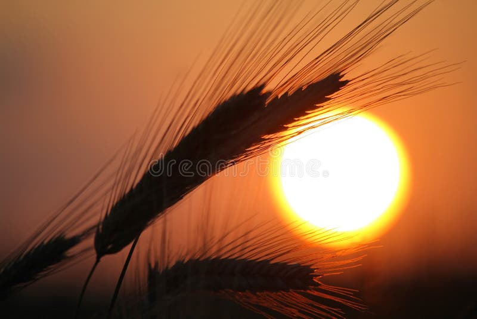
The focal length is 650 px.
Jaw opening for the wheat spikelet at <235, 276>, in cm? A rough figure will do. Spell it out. One centimetre.
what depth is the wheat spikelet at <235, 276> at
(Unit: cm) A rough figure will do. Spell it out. Twenty-five centimetres.
